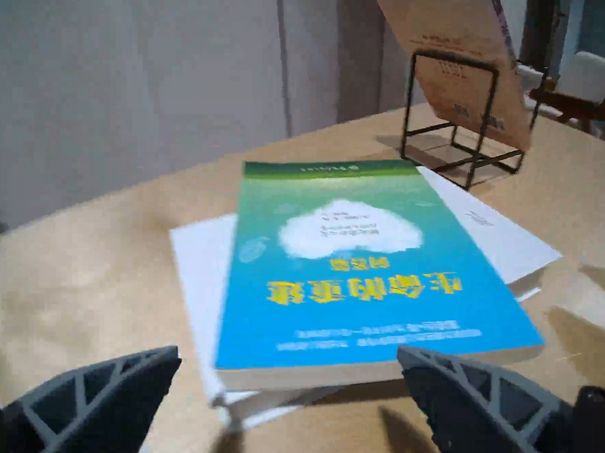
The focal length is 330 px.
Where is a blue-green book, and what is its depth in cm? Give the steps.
Position in the image: (353, 264)
Endpoints: (229, 276), (496, 272)
Size in pixels = √((496 - 229)² + (276 - 272)²) = 267 px
Real size ≈ 16.8 cm
Depth = focal length · real size / size in pixels = 330 · 16.8 / 267 = 20.8 cm
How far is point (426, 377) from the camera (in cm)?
9.0
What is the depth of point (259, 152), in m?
0.50
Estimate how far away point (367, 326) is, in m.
0.17
